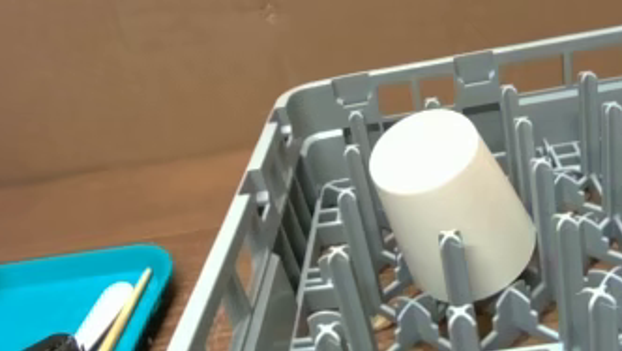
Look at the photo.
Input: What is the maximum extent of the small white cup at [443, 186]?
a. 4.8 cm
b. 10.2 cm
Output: b
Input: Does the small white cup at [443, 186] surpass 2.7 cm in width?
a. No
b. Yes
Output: b
